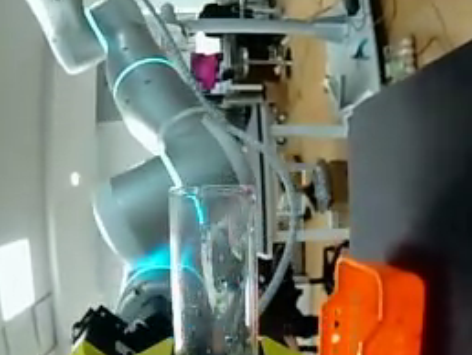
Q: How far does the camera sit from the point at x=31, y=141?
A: about 3.35 m
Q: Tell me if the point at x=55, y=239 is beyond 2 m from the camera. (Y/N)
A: Y
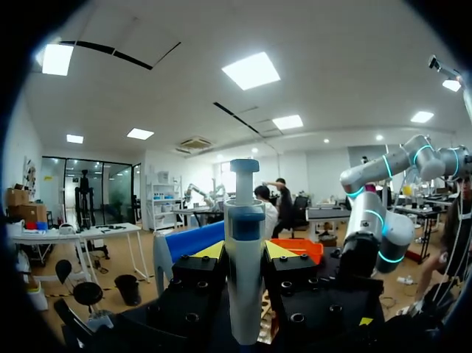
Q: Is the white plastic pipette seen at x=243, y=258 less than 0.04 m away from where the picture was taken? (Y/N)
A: N
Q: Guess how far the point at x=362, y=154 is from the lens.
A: about 4.32 m
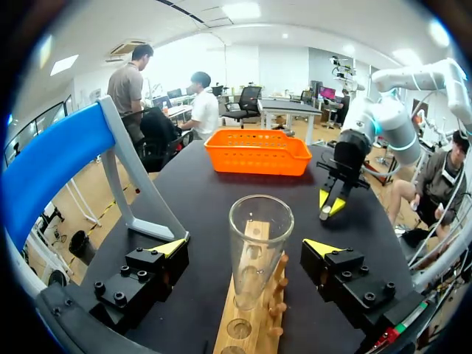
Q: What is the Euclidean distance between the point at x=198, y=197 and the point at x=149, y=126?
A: about 0.97 m
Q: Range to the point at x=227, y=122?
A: about 3.61 m
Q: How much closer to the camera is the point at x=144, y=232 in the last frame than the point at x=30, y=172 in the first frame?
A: 3.01 m
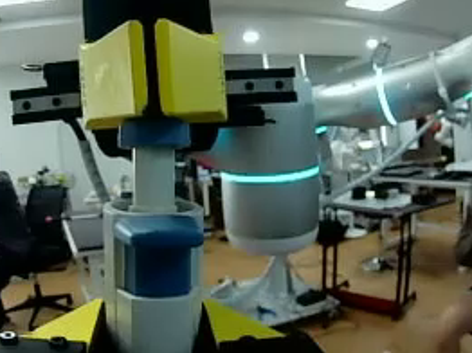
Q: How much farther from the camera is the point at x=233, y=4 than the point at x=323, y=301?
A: about 1.43 m
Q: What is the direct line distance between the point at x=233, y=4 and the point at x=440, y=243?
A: about 3.33 m
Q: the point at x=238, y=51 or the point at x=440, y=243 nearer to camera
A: the point at x=440, y=243
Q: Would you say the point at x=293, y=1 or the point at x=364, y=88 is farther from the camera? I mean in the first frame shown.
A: the point at x=293, y=1
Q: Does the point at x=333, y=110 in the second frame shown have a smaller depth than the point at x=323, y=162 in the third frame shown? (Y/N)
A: N
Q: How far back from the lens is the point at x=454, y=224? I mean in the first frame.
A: about 0.35 m
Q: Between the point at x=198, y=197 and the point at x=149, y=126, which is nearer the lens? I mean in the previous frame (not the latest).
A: the point at x=198, y=197
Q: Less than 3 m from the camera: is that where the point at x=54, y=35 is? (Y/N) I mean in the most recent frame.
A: N
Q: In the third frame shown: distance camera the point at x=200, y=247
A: about 0.26 m
